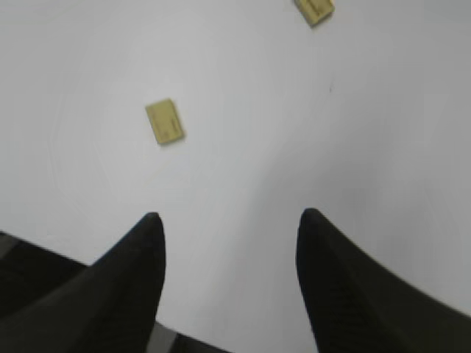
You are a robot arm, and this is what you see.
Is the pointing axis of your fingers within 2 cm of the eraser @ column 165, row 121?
no
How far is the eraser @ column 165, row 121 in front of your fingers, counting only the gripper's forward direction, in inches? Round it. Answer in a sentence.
The axial distance from the jaws to the eraser @ column 165, row 121 is 7 in.
